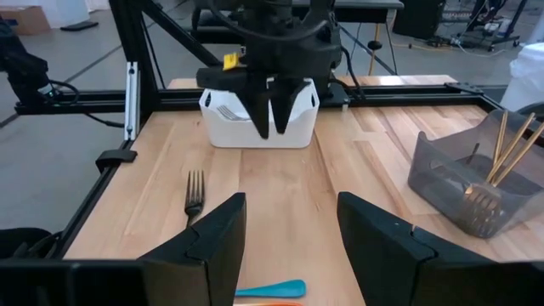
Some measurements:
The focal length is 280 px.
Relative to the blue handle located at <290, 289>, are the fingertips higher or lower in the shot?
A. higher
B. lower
A
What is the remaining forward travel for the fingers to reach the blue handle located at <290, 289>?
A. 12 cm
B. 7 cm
A
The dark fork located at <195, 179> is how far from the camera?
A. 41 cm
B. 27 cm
A
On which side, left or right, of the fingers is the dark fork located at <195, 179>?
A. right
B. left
B
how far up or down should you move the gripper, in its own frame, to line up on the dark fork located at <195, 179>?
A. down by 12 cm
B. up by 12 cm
A
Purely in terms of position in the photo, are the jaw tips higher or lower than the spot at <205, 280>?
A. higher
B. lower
A
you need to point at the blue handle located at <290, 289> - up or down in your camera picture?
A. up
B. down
B
